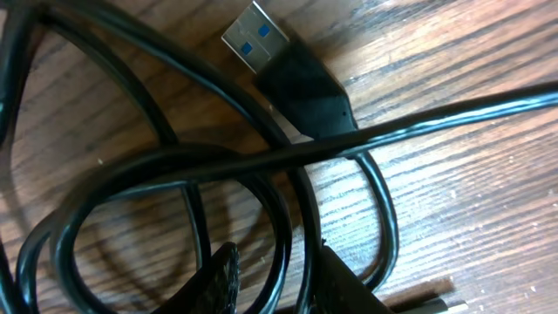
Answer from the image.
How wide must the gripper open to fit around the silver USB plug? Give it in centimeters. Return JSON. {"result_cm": 1.3}
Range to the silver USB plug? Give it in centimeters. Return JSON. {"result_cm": 7.3}
